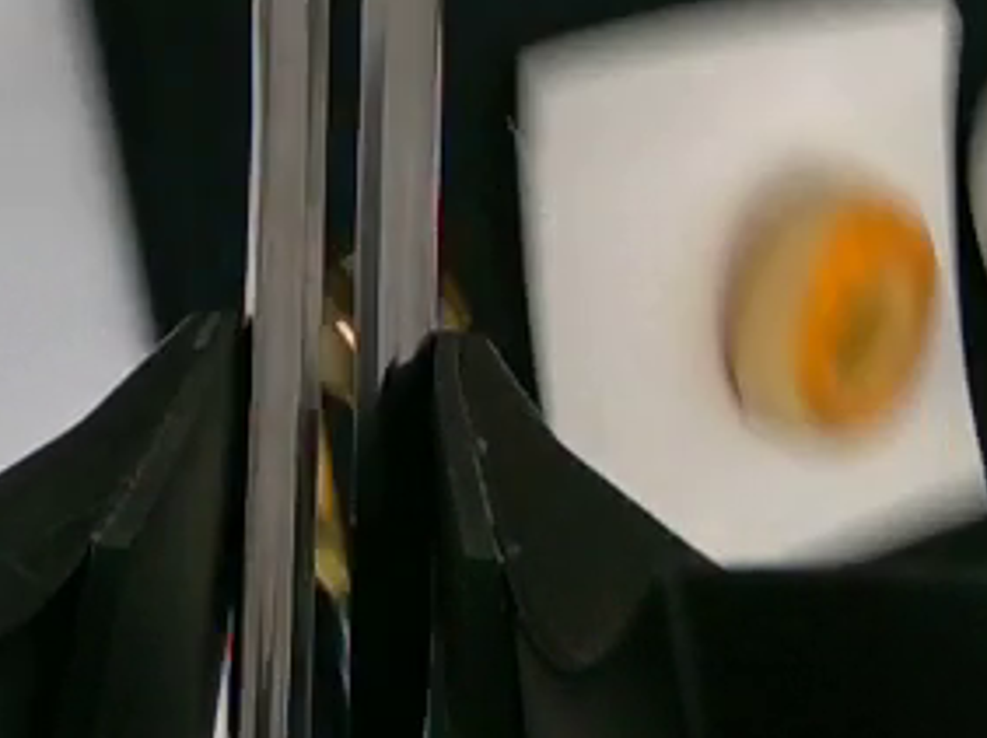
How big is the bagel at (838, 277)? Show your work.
Actual size ≈ 8.8 cm
Opposite edges: (801, 426), (862, 182)
Size in pixels = √((862 − 801)² + (426 − 182)²) = 252 px
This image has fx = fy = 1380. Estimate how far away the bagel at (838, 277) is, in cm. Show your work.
Distance from the camera = focal length × actual size / size in pixels = 1380 × 8.8 / 252 = 48.2 cm
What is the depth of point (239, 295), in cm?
40.5
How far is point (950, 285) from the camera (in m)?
0.56
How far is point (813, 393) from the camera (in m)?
0.48
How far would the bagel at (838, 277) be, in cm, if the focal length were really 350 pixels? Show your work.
Distance from the camera = focal length × actual size / size in pixels = 350 × 8.8 / 252 = 12.2 cm
